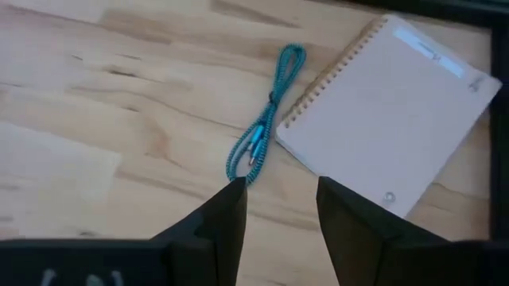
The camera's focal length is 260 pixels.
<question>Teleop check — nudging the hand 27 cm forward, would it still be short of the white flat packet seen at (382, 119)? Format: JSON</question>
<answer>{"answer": false}</answer>
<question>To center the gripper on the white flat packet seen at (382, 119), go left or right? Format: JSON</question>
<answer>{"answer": "right"}</answer>
